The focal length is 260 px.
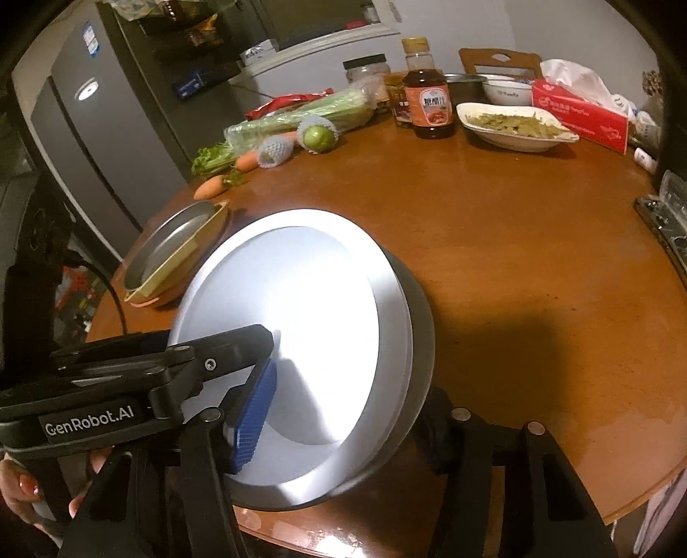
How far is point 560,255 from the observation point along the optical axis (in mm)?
139

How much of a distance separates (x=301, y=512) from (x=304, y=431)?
48 mm

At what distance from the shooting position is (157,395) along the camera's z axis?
61 mm

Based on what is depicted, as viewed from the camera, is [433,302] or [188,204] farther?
[188,204]

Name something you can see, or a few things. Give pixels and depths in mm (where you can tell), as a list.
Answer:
- white plate (301, 335): 122 mm
- dark grey bowl (418, 326)
- fridge (107, 128)
- metal plate (171, 244): 277 mm

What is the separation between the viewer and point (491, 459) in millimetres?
51

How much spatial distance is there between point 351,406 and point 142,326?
264mm

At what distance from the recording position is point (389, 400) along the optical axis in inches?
2.54

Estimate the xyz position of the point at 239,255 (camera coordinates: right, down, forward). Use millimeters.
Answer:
(-45, -17, 113)

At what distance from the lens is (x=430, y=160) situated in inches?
10.49

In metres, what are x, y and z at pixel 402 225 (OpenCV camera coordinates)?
(0.052, -0.056, 0.206)

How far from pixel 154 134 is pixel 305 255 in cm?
101.1

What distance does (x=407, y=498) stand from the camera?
0.091 m

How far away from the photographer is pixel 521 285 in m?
0.139

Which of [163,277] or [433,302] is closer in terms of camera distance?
[433,302]

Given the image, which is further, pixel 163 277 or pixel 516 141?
pixel 516 141

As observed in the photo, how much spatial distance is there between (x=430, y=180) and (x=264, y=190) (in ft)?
0.741

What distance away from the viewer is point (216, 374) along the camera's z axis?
0.100 metres
